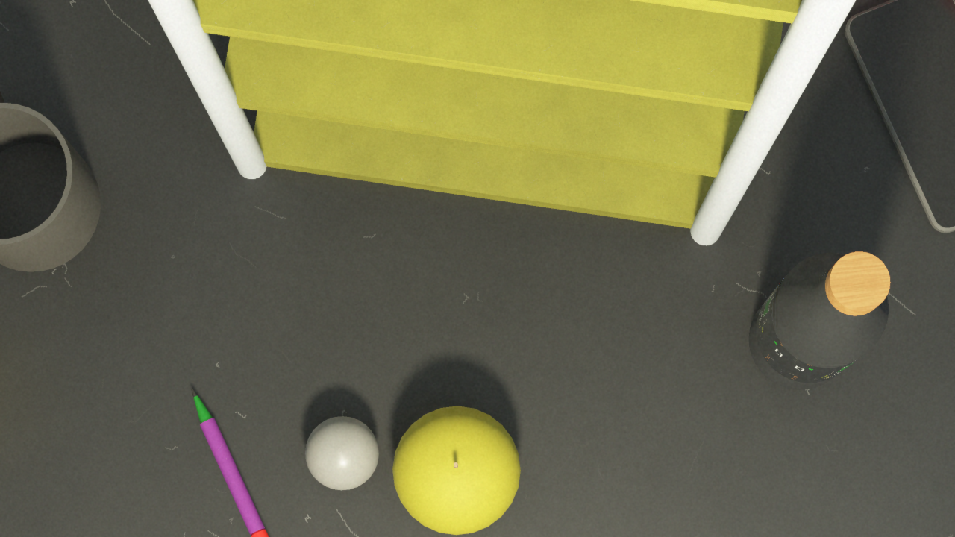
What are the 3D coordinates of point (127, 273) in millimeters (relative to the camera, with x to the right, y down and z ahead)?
(-209, 3, 1404)

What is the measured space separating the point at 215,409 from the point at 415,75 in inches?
10.50

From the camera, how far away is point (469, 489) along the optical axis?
4.321 ft

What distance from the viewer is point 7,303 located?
55.16 inches

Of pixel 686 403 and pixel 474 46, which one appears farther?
pixel 686 403

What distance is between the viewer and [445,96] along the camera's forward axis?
1242 mm

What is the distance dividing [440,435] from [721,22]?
13.54 inches

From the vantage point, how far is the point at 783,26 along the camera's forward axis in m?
1.43

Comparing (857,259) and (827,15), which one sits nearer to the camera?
(827,15)

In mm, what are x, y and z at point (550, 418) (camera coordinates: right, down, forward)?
(43, 89, 1389)

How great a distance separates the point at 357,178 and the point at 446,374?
0.13m

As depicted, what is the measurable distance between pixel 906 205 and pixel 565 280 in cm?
21.0

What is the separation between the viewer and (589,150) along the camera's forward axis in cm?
123.7

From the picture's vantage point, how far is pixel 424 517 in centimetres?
133.0

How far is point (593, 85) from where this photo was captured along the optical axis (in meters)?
1.09

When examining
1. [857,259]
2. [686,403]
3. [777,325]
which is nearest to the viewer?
[857,259]

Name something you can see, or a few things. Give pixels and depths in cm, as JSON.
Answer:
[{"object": "ball", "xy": [342, 453], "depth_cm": 134.3}]

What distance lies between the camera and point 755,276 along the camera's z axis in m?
1.40
